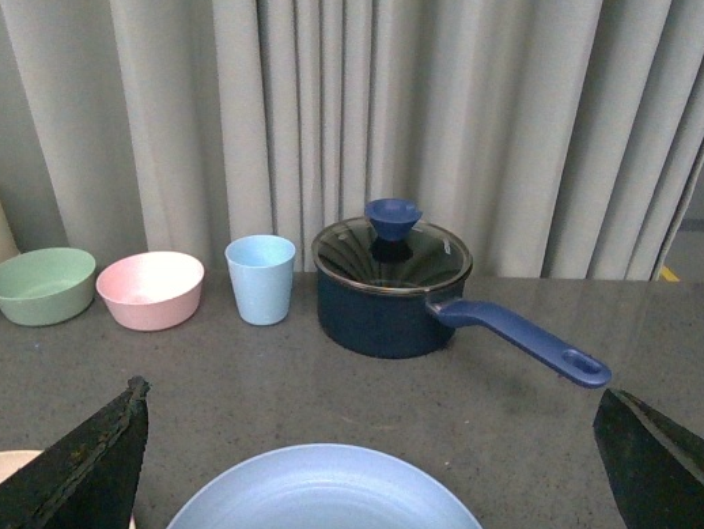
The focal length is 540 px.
In this image, the depth of the lidded pot at (392,291) is roughly 52 centimetres.
When the surface at (628,429) and the surface at (233,303) are compared by distance to the camera, the closer is the surface at (628,429).
Along the camera's viewing axis, the surface at (583,306) is 67 centimetres out.
The surface at (631,415) sits 9 centimetres from the camera.
The camera's distance to the surface at (628,30) comes out to 57 centimetres.
From the lens, the surface at (617,230) is about 70 centimetres away.
The surface at (294,484) sits 40 centimetres from the camera.
